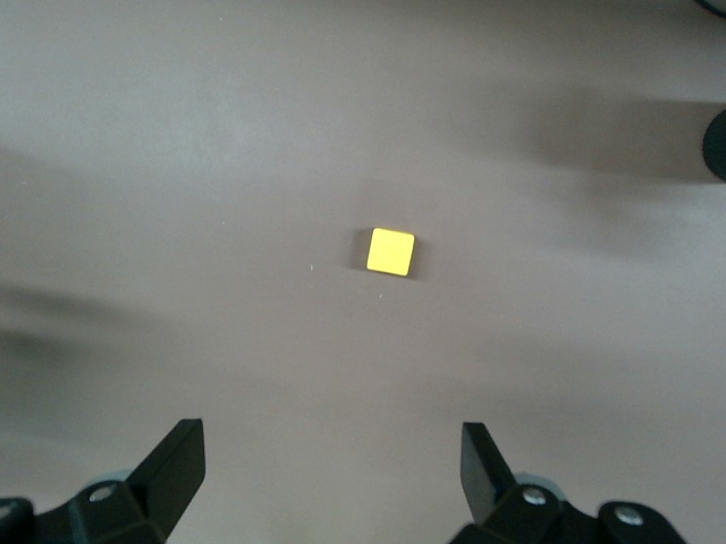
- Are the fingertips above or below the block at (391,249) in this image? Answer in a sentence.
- The fingertips appear below the block at (391,249) in the image.
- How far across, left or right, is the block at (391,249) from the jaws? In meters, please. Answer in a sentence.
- The side offset from the fingertips to the block at (391,249) works out to 0.045 meters right.
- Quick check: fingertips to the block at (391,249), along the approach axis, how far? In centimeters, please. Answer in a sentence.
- Only counting the approach direction, the block at (391,249) is forward of the fingertip plane by 36.8 centimeters.
